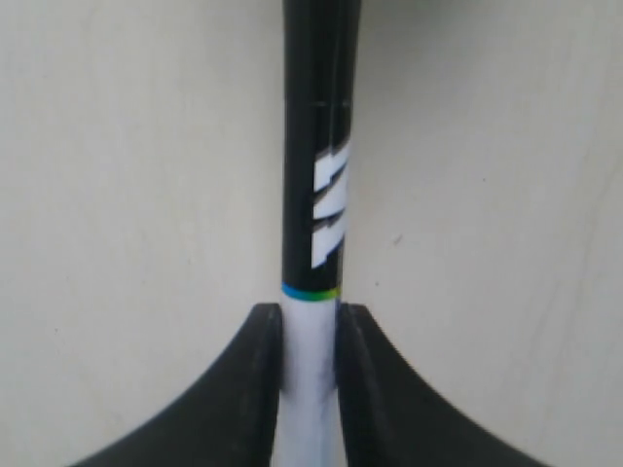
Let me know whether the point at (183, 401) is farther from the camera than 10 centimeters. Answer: no
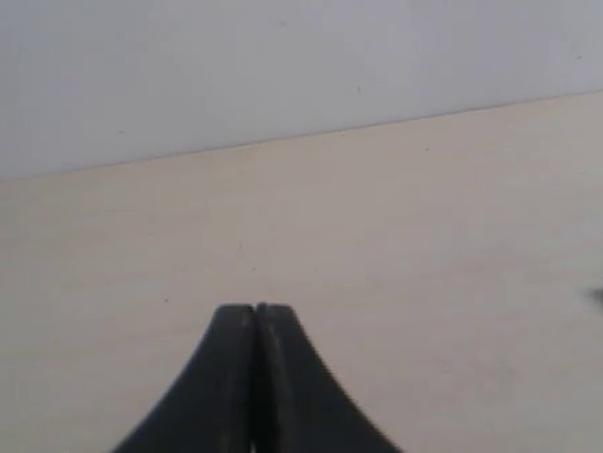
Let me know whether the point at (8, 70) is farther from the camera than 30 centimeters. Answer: yes
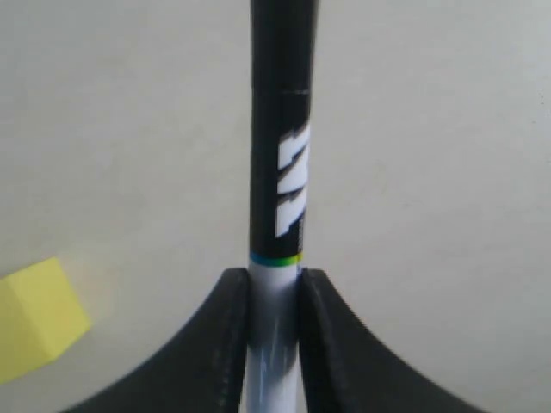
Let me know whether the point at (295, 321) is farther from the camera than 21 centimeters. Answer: no
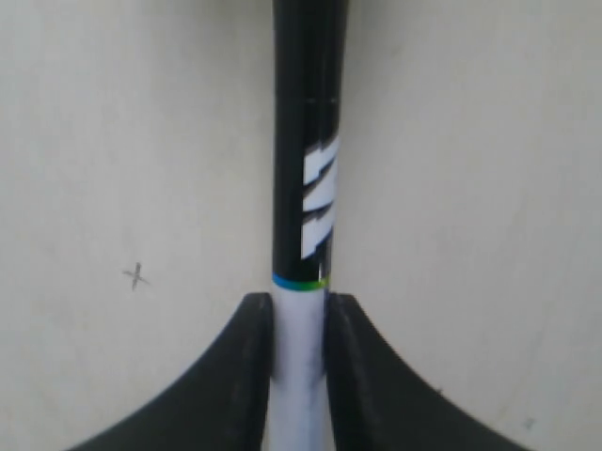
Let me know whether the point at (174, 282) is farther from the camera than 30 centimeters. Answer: no
